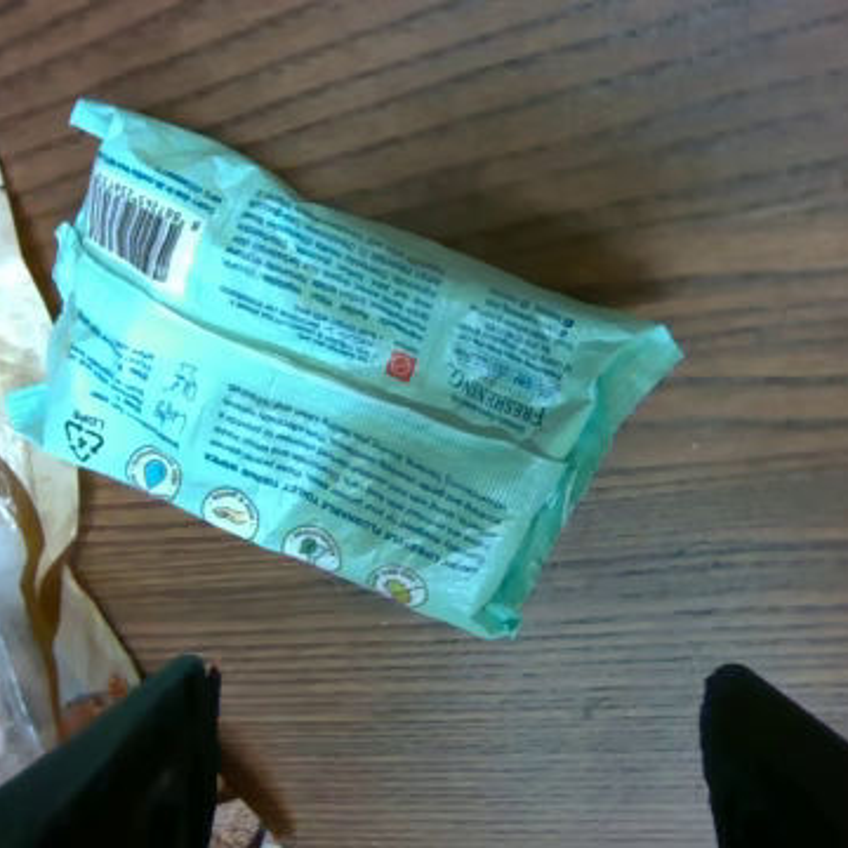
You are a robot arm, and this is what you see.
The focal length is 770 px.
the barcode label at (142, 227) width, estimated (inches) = 0.5
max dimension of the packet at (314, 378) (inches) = 4.9
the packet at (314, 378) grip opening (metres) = 0.070
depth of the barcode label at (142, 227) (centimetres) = 14.4
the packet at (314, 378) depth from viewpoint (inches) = 5.9
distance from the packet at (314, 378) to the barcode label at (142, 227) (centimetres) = 4.3
